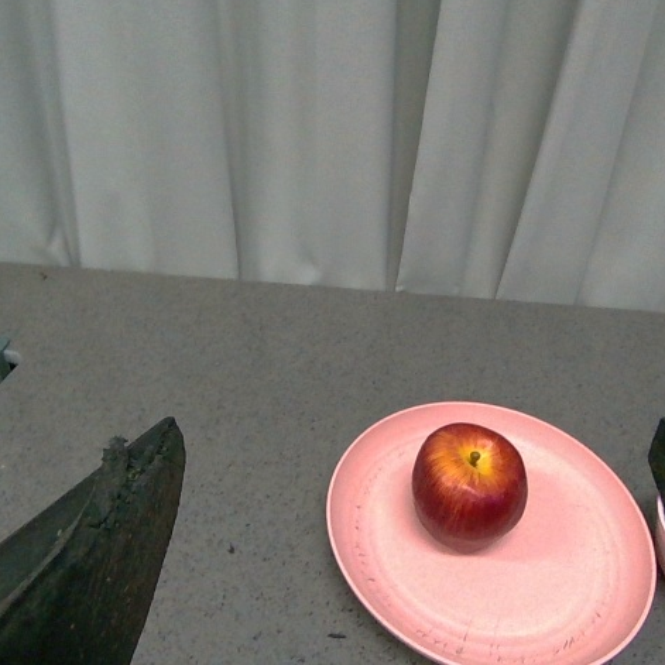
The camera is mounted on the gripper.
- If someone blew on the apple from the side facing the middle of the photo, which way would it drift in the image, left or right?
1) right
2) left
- 1)
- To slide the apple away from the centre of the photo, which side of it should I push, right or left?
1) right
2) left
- 2)
